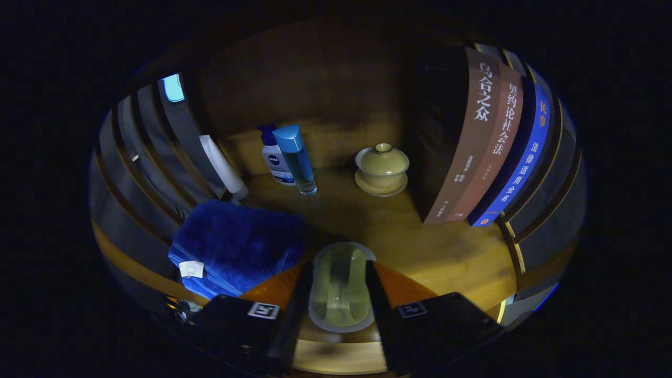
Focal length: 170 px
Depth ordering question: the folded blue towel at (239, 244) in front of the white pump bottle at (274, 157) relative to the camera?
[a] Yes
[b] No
[a] Yes

